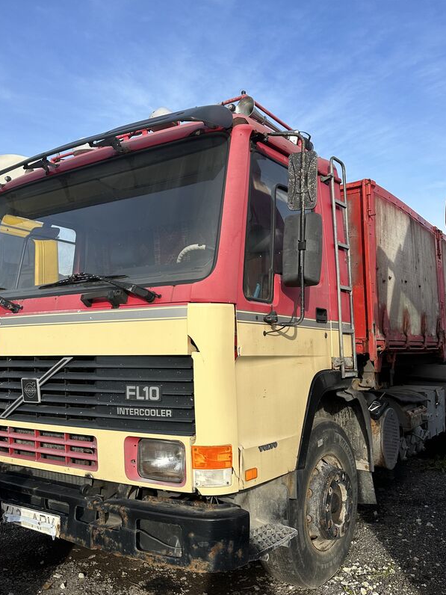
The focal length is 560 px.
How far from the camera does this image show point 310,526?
3489 millimetres

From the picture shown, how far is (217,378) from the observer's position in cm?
269

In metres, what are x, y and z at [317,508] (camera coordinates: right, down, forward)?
(0.60, 1.34, 3.52)

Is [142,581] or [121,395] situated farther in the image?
[142,581]

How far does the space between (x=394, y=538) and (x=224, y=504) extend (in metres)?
2.38

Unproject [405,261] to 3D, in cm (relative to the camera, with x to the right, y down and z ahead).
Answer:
(181, -36, 561)

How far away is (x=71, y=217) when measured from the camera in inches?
144

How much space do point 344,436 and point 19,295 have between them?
2.41 meters

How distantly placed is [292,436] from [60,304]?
1543 mm

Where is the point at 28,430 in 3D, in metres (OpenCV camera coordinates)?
(-1.17, 0.80, 3.34)

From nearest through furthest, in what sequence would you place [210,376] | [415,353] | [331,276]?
[210,376] → [331,276] → [415,353]

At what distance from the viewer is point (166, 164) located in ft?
10.8

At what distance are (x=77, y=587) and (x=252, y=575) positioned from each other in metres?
1.19

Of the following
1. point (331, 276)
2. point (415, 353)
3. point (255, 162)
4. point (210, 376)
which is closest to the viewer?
point (210, 376)

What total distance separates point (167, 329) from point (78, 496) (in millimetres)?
1065

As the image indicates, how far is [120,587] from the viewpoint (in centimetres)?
366

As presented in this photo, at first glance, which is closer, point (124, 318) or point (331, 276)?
point (124, 318)

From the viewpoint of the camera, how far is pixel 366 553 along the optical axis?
4.18 meters

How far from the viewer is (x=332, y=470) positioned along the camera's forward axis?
3.73 m

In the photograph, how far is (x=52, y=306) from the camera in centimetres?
326

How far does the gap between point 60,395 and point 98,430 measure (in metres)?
0.36

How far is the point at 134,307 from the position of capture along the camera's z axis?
2.92 metres

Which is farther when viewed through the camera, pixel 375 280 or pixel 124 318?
pixel 375 280
